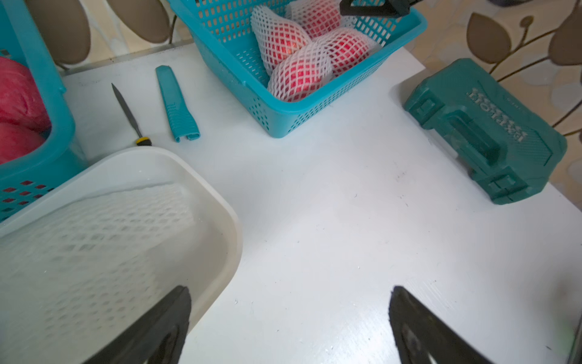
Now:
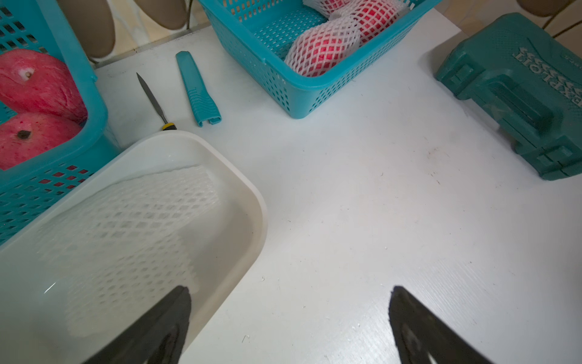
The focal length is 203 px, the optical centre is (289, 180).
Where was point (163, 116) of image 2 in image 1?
[138, 129]
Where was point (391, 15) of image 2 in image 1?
[364, 52]
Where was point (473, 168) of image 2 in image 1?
[436, 192]
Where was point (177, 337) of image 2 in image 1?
on the gripper
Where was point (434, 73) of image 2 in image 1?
[403, 104]
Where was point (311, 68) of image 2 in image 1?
[290, 93]
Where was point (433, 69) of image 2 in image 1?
[402, 100]
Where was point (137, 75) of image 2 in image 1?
[112, 85]
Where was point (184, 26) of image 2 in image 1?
[166, 41]
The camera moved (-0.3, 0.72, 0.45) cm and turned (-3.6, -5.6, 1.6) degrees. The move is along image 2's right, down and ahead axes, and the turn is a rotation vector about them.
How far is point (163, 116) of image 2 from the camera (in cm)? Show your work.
Same point in image 1: (138, 129)
Lens distortion: small
Without the rotation = (138, 129) rotated by (3.6, 5.6, -1.6) degrees = (163, 123)
Disparity in y = 123 − 116 = 7 px, too small to triangulate
Depth by eye ≈ 28.9 cm
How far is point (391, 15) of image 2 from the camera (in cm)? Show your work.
Same point in image 1: (364, 52)
Lens distortion: small, but non-square pixels can throw off triangulation
Depth by eye ≈ 30.2 cm
